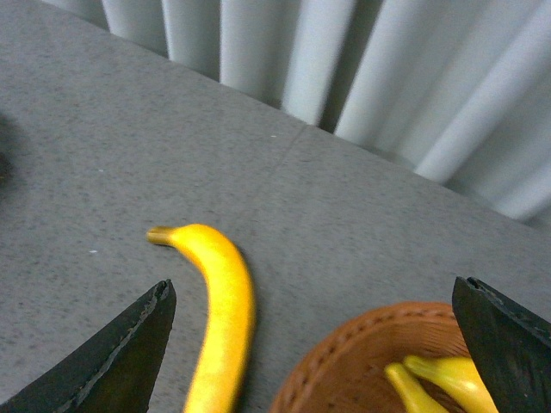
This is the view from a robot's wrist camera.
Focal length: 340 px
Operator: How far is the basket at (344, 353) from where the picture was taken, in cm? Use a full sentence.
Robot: From the lens, the basket at (344, 353) is about 22.9 centimetres away.
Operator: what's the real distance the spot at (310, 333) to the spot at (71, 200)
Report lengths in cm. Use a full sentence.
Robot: Between the spot at (310, 333) and the spot at (71, 200), the distance is 26.6 centimetres.
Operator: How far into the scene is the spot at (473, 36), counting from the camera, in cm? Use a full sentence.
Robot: Measured from the camera, the spot at (473, 36) is 32.7 centimetres away.
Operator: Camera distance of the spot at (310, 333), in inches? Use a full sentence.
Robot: In camera coordinates, the spot at (310, 333) has a depth of 11.6 inches.
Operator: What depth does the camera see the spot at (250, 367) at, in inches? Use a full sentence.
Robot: In this image, the depth of the spot at (250, 367) is roughly 10.8 inches.
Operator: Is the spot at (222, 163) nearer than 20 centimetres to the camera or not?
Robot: no
